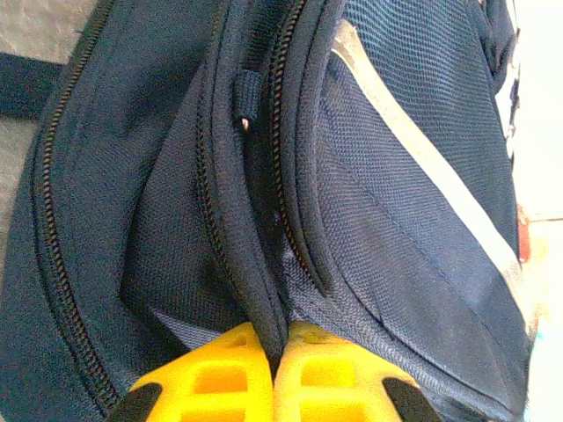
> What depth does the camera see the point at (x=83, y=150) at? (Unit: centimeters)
approximately 9.3 centimeters
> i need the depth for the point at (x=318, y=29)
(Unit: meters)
approximately 0.080 meters
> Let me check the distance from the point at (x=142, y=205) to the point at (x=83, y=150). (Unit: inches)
approximately 0.9 inches
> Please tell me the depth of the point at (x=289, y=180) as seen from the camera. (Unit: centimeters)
approximately 8.1 centimeters
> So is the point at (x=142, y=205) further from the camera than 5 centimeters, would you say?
yes
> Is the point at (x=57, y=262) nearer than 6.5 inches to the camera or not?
yes
